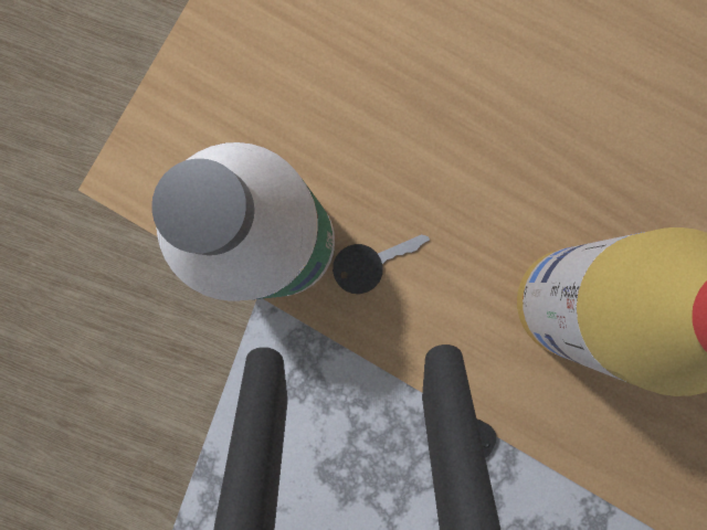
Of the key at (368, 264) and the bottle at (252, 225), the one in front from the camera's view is the bottle.
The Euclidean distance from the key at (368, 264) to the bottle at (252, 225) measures 13.8 centimetres.
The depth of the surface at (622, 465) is 33.5 centimetres.
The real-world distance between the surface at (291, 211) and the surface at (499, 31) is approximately 19.3 centimetres.
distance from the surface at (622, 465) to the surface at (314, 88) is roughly 26.8 centimetres
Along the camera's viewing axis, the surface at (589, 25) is 34.4 centimetres out.
